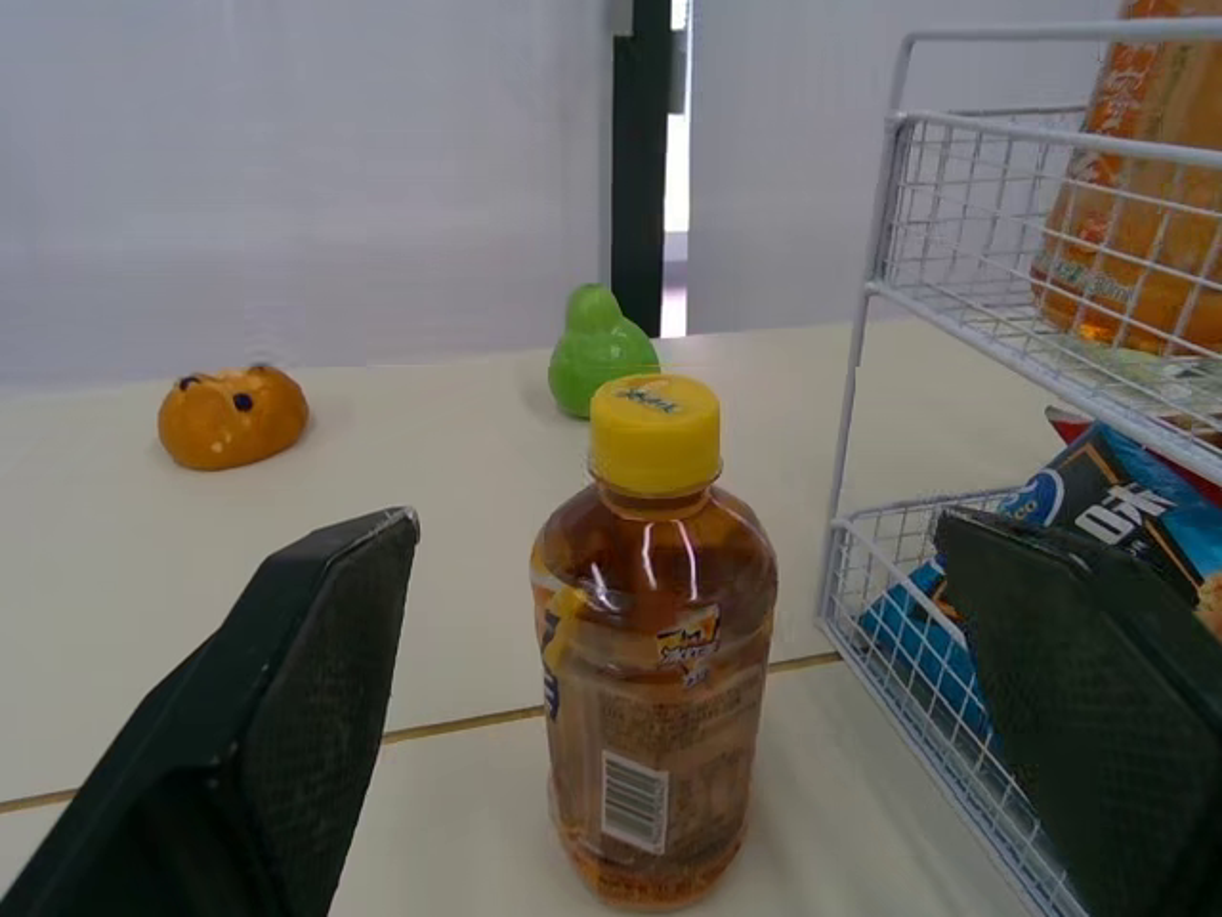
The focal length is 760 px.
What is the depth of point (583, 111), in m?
0.696
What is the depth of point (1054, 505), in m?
0.243
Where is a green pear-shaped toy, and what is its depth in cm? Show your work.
Position in the image: (602, 348)
Edges: (548, 377), (628, 321)
Apparent span = sqrt((628 - 548)^2 + (377 - 321)^2) = 98 px
True span: about 6.4 cm
Distance from the camera = focal length * true span / apparent span = 760 * 6.4 / 98 = 49.6 cm
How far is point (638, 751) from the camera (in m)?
0.188
